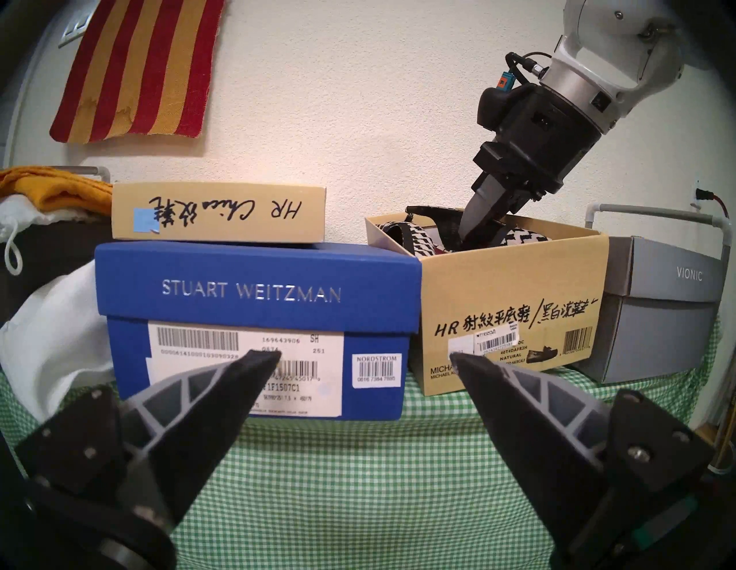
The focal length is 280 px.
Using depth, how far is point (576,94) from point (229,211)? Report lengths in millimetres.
273 mm
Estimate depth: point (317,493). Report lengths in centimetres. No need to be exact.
20 cm
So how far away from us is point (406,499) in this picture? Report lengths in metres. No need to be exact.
0.21 m
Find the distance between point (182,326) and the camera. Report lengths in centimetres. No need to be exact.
14 cm
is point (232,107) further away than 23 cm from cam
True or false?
true
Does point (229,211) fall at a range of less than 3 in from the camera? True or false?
false
